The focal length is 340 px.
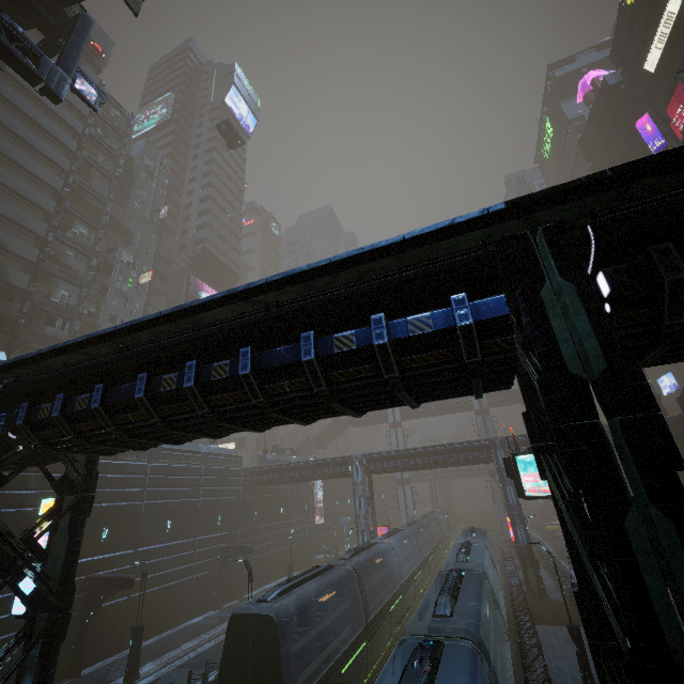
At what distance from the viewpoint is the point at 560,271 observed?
502 cm

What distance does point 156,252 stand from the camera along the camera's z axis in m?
52.2

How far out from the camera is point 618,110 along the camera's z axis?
43375 millimetres

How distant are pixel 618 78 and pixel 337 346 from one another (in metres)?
61.0

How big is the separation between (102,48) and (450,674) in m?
68.1

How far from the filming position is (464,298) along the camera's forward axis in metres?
5.33

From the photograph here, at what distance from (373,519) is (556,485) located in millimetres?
32604

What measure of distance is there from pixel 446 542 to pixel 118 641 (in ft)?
134

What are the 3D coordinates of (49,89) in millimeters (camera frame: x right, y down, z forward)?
(-12306, -10641, 14398)

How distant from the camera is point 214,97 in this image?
69.1 metres

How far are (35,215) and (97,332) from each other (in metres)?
37.2

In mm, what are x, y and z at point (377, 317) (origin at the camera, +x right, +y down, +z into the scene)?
(605, -406, 5781)

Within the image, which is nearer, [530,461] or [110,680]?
[530,461]

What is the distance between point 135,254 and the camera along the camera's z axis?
4616 centimetres

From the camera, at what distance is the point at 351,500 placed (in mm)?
65438

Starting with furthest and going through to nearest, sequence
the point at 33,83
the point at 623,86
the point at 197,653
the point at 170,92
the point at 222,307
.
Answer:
the point at 170,92, the point at 623,86, the point at 197,653, the point at 33,83, the point at 222,307

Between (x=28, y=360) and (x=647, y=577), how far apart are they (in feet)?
40.3

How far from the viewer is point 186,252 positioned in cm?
5391

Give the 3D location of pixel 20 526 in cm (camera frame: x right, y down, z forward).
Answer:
(-1828, 1049, 1947)

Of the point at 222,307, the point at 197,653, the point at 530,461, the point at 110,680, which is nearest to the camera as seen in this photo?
the point at 222,307

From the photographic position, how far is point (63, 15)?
1802 cm

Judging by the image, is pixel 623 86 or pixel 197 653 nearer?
pixel 197 653

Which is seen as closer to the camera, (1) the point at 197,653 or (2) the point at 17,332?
(1) the point at 197,653
